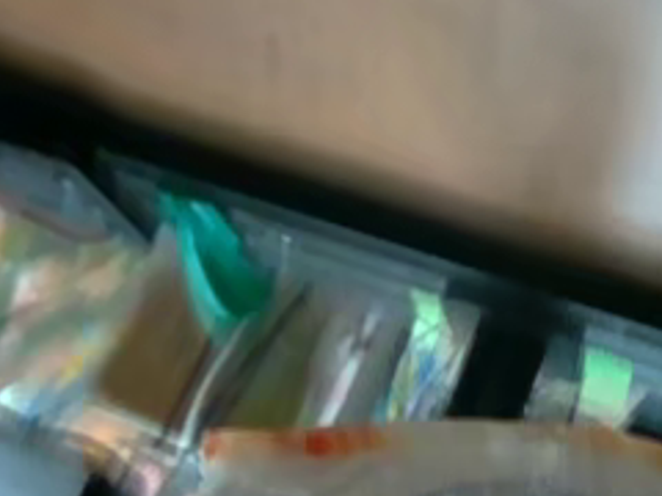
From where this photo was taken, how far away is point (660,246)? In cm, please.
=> 21.4 cm
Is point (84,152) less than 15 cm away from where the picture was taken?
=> No
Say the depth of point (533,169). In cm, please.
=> 21.2 cm
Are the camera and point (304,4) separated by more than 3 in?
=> Yes
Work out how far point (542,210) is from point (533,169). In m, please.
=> 0.019 m
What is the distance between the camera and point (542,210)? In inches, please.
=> 9.0 in
